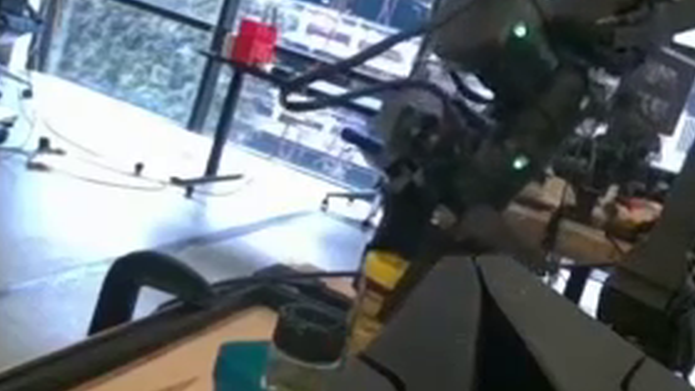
The camera sees pixel x=88, y=143 at a depth of 4.90 m.
The camera sees pixel x=3, y=185 at a depth of 3.79 m.
The camera sees pixel x=173, y=180 at a depth of 4.68 m.
The camera sees pixel x=188, y=41 at a depth of 5.11 m.
The camera sees pixel x=671, y=305 at a depth of 0.68 m.
The camera sees pixel x=51, y=325 at a depth of 2.62 m.
A straight line from pixel x=173, y=180 to pixel x=51, y=325 would be 2.13 m long.
